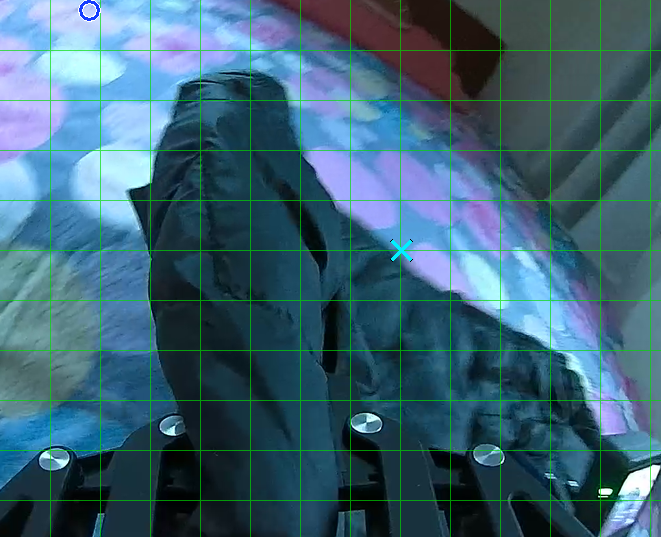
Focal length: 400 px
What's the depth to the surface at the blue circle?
It's roughly 41.5 cm from the lens.
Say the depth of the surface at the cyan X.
I'd estimate 45.2 cm.
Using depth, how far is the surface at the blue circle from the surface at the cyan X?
It's about 56.4 cm.
